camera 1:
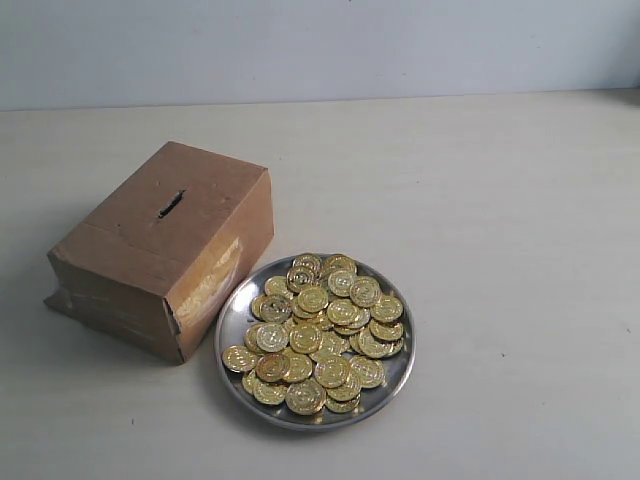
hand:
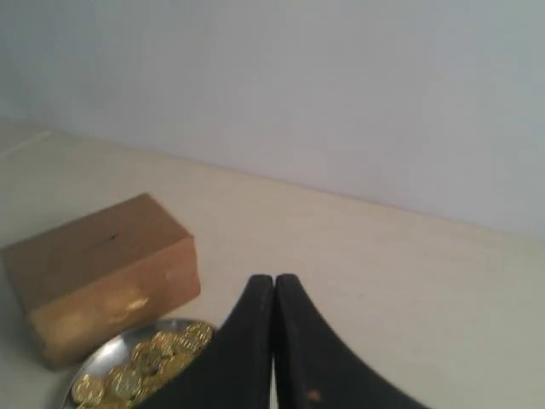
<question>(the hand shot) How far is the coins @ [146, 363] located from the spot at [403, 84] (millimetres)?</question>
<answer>Somewhere around 474 mm.</answer>
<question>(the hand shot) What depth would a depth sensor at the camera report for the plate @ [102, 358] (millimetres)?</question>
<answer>It's about 478 mm away.</answer>
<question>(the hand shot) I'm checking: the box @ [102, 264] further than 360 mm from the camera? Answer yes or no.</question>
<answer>Yes.</answer>
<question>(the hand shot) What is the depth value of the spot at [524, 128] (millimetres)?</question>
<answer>I'd say 534 mm.</answer>
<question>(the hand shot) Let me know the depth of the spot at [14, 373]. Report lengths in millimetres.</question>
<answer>Maybe 473 mm.</answer>
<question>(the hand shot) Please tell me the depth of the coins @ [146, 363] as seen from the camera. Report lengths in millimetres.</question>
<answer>Estimated at 474 mm.</answer>
